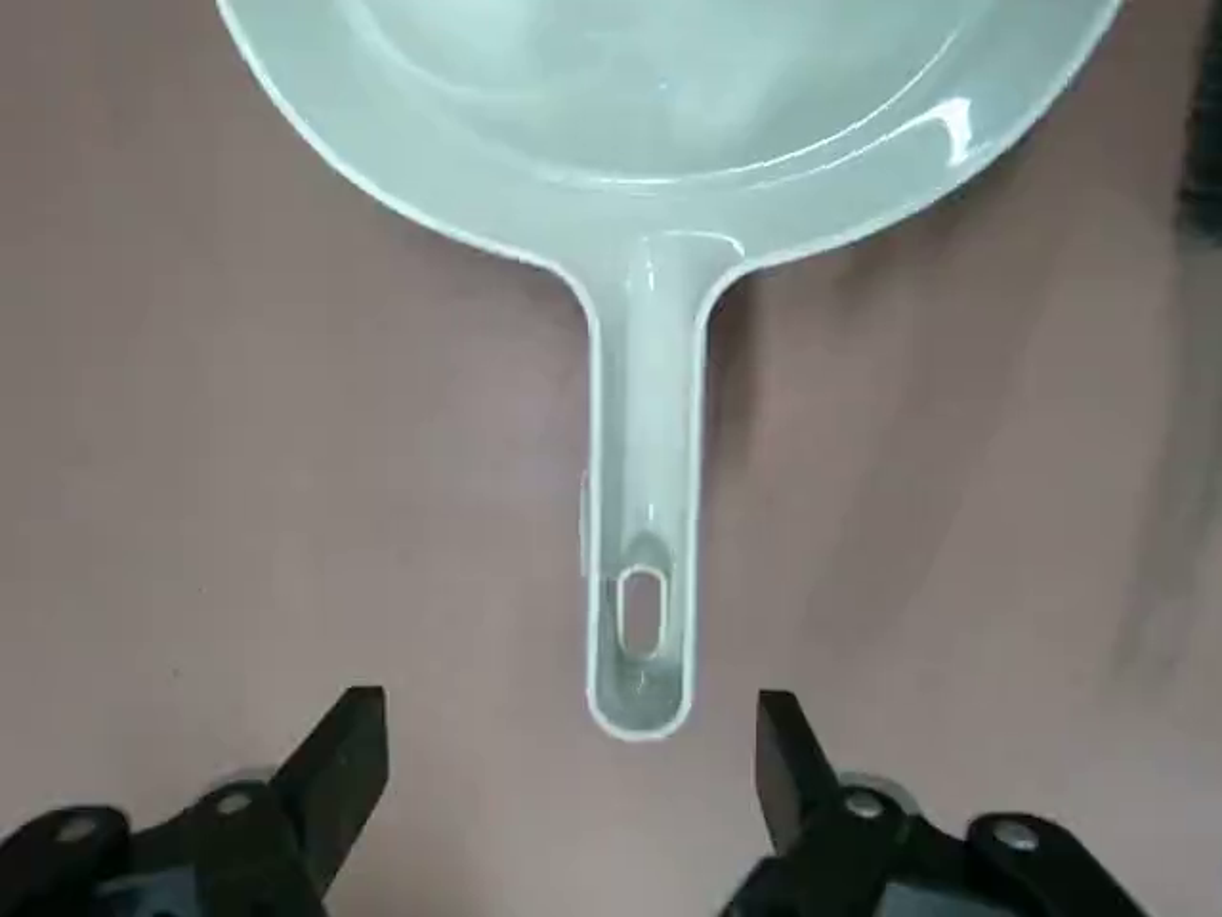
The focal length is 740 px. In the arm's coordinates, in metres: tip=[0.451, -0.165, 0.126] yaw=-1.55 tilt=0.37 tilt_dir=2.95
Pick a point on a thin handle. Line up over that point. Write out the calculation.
Thin handle: pixel (648, 442)
Spot straight below the gripper: (599, 581)
Gap right in the picture ≈ 0.012 m
Gap up in the picture ≈ 0.033 m
Picture right, in the arm's axes = (cos(yaw), sin(yaw)) = (cos(-1.55), sin(-1.55)) = (0.021, -1.000)
Picture up, in the arm's axes = (-sin(yaw), cos(yaw)) = (1.000, 0.021)
Move = gap right × picture right + gap up × picture up = 0.012 × (0.021, -1.000) + 0.033 × (1.000, 0.021) = (0.033, -0.011) m
New position = tip + move = (0.451, -0.165) + (0.033, -0.011) = (0.484, -0.176) m
Length of the move = √(0.033² + (-0.011)²) = 0.035 m
Lined up before moving (within 0.02 m)? 0.035 ≥ 0.02, so no
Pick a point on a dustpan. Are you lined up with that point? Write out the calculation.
Dustpan: pixel (657, 96)
Spot straight below the gripper: (599, 581)
Gap right in the picture ≈ 0.010 m
Gap up in the picture ≈ 0.114 m
Picture right, in the arm's axes = (cos(yaw), sin(yaw)) = (cos(-1.55), sin(-1.55)) = (0.021, -1.000)
Picture up, in the arm's axes = (-sin(yaw), cos(yaw)) = (1.000, 0.021)
Move = gap right × picture right + gap up × picture up = 0.010 × (0.021, -1.000) + 0.114 × (1.000, 0.021) = (0.114, -0.008) m
New position = tip + move = (0.451, -0.165) + (0.114, -0.008) = (0.565, -0.173) m
Length of the move = √(0.114² + (-0.008)²) = 0.114 m
Lined up (within 0.02 m)? 0.114 ≥ 0.02, so no
